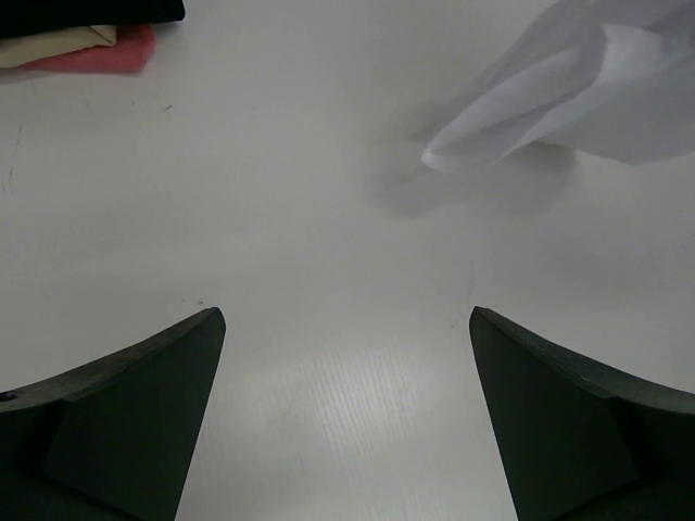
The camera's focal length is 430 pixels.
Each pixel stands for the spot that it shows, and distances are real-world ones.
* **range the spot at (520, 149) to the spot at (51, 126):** 17.5 inches
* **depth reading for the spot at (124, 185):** 13.4 inches
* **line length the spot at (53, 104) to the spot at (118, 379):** 14.3 inches
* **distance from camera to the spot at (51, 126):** 13.4 inches
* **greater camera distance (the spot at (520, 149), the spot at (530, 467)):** the spot at (520, 149)
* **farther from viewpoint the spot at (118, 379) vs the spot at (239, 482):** the spot at (239, 482)
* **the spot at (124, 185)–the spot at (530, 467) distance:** 13.7 inches
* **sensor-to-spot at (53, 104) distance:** 13.6 inches
